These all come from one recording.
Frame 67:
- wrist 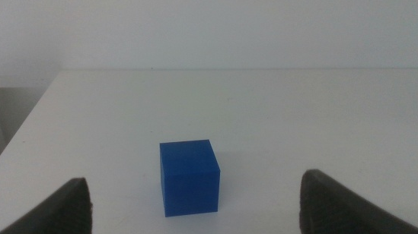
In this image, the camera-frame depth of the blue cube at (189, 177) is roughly 12.1 inches.
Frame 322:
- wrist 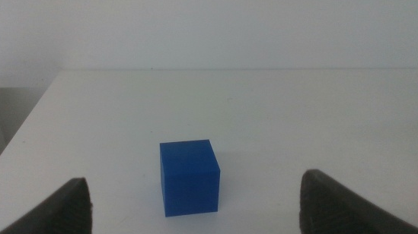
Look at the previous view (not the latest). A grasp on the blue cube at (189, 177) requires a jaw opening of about 2.1 inches.
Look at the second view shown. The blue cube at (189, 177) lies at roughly 12.1 inches from the camera.
